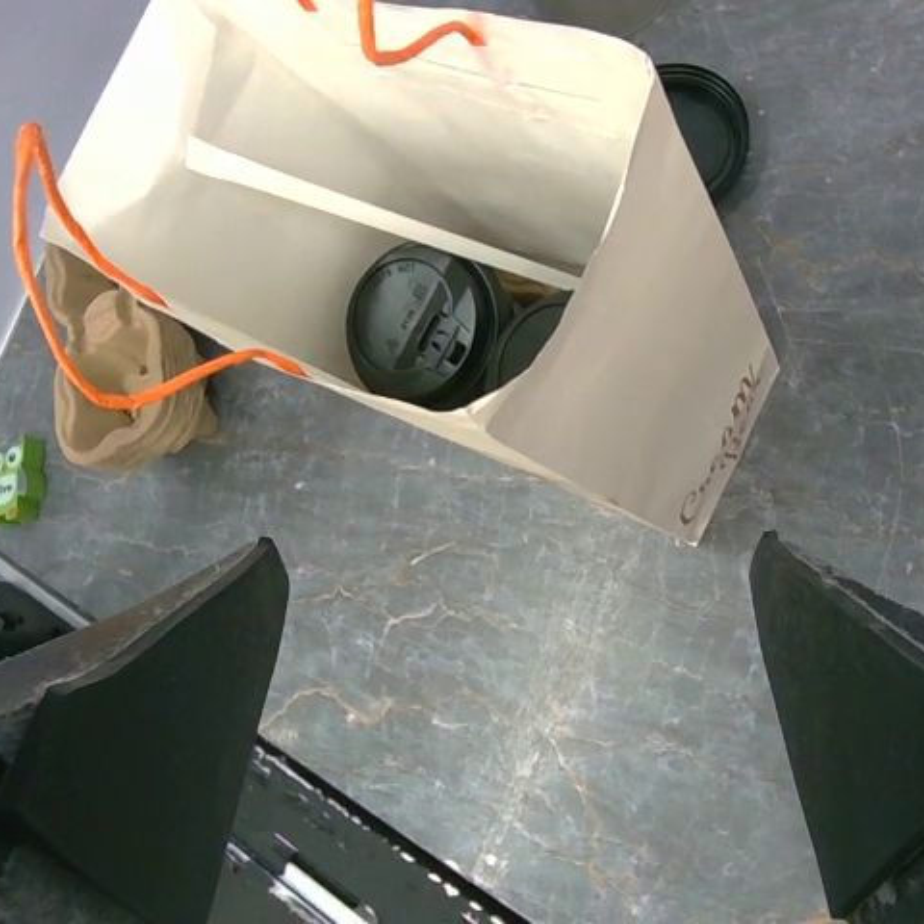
[request] Are my finger tips less than 50 cm off from the black lid seen at column 430, row 303?
[reply] Yes.
[request] How much more must the gripper move forward for its fingers to be level with the bag seen at column 276, row 154? Roughly is fine.
[reply] 27 cm.
